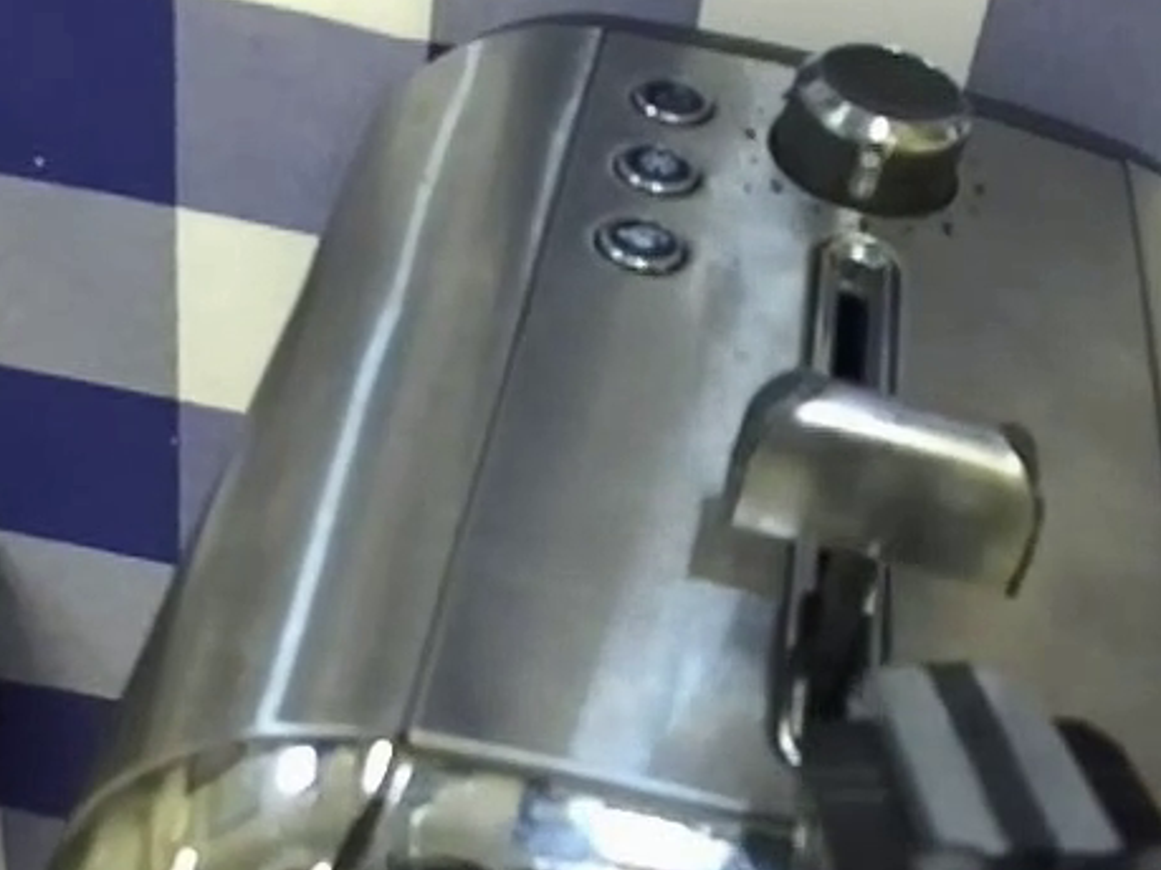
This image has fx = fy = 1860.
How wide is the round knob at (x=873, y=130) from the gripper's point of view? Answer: 25 mm
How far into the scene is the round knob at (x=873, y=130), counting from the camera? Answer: 243 mm
